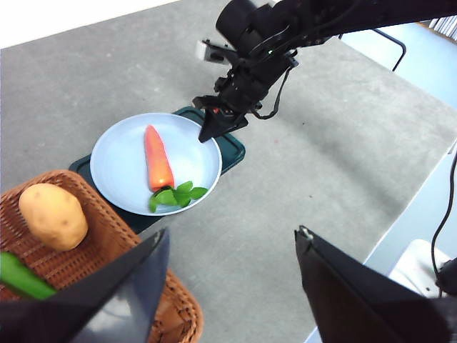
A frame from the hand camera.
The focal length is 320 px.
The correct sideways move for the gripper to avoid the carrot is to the right.
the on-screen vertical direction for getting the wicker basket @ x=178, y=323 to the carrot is up
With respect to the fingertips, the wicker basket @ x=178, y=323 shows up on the left side of the frame.
